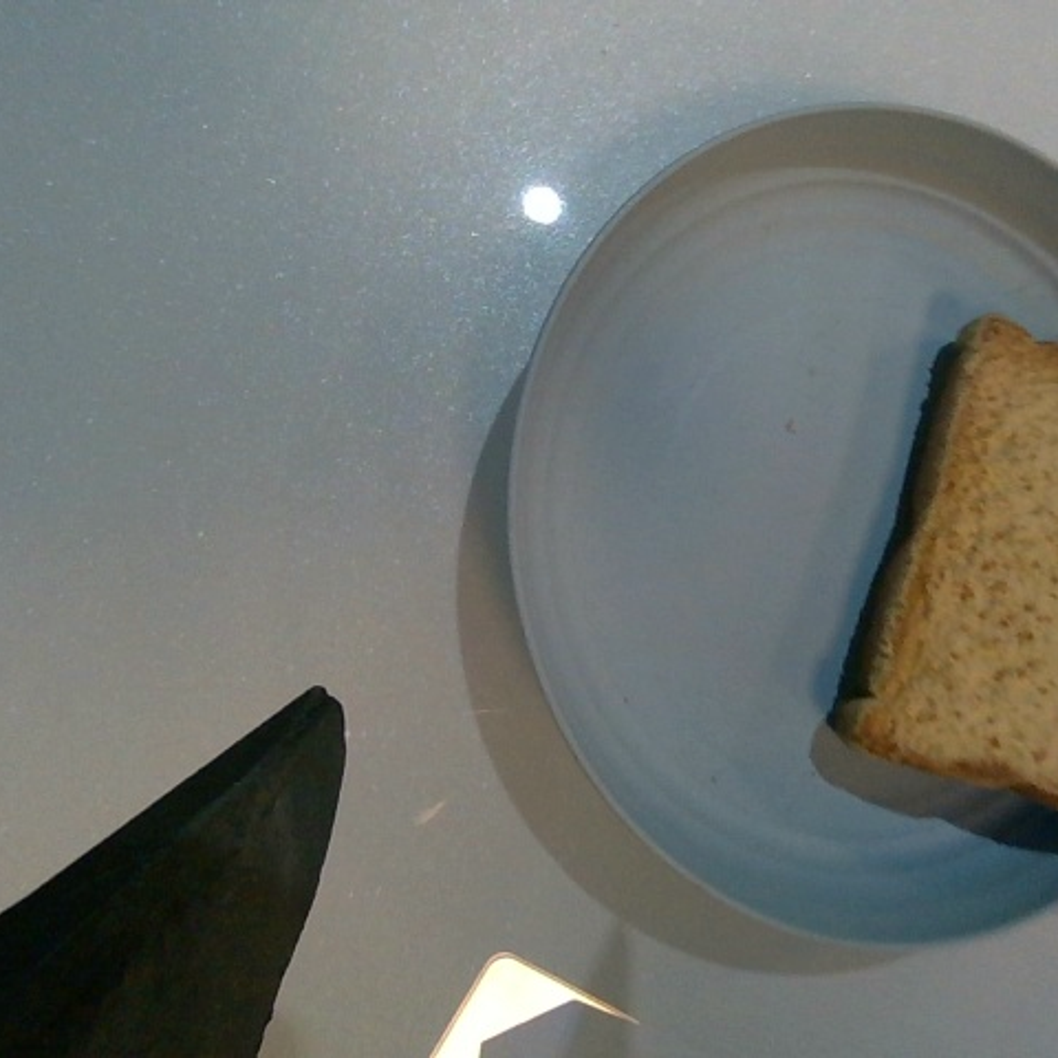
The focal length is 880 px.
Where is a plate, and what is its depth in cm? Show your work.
Pixel: (741, 340)
Edges: (734, 901), (939, 114)
Span in pixels = √((939 − 734)² + (901 − 114)²) = 813 px
Physical span ≈ 19.1 cm
Depth = focal length × physical span / span in pixels = 880 × 19.1 / 813 = 20.7 cm
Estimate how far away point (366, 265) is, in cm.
20.4
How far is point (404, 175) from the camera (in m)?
0.207
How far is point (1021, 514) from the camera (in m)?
0.206
